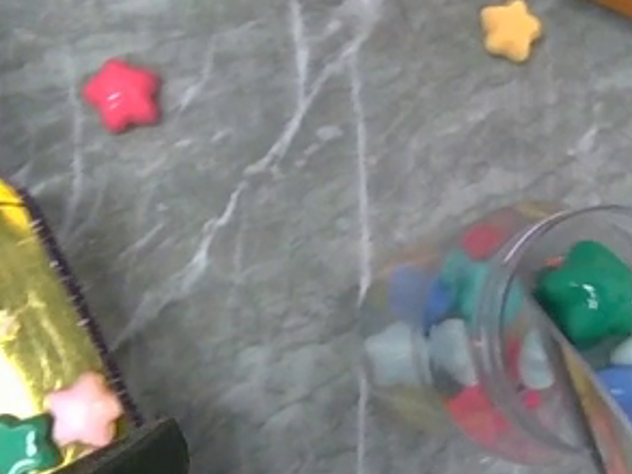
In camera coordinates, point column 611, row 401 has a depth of 6.4 inches.
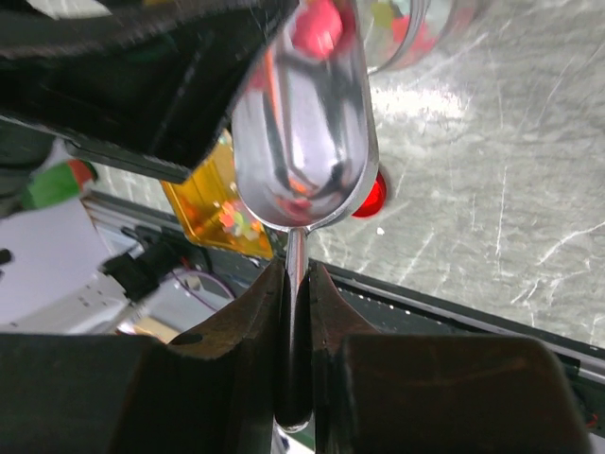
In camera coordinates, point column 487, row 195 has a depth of 12.5 inches.
